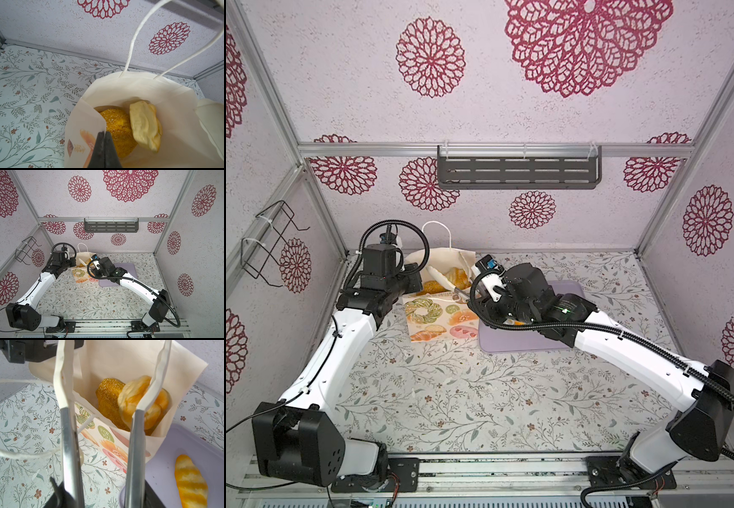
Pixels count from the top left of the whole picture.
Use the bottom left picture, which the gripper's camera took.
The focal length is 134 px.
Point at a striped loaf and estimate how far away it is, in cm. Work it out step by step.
Pixel: (191, 486)
Endpoints: (179, 493), (207, 486)
Apparent size = √((207 - 179)² + (493 - 486)²) = 29 px
Actual size ≈ 6.2 cm
Depth = focal length × actual size / apparent size = 134 × 6.2 / 29 = 28.6 cm
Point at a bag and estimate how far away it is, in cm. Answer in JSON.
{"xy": [121, 346], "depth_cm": 24.6}
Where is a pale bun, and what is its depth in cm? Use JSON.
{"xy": [134, 398], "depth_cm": 21.4}
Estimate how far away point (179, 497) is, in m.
0.31
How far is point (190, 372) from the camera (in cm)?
17.6
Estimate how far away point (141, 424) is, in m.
0.09
